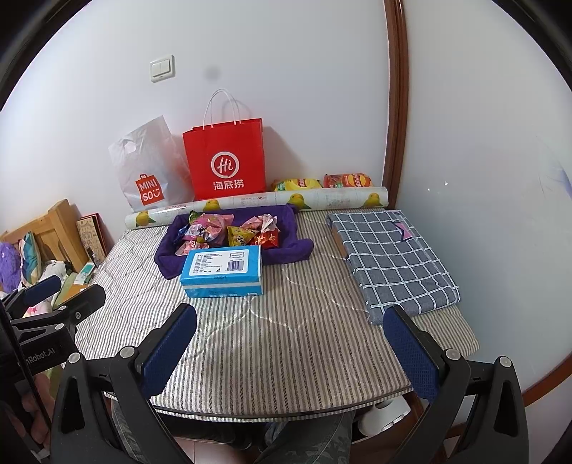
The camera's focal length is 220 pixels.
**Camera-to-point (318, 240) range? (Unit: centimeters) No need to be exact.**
55

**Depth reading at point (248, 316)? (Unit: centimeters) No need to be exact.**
37

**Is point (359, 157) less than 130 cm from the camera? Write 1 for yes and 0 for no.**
1

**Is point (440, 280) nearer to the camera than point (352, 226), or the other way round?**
point (440, 280)

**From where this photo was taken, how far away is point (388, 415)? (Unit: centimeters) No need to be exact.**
44

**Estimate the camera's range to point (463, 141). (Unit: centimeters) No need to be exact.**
38

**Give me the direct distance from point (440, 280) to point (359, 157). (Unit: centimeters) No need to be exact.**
54

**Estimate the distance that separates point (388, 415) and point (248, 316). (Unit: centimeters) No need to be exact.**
51

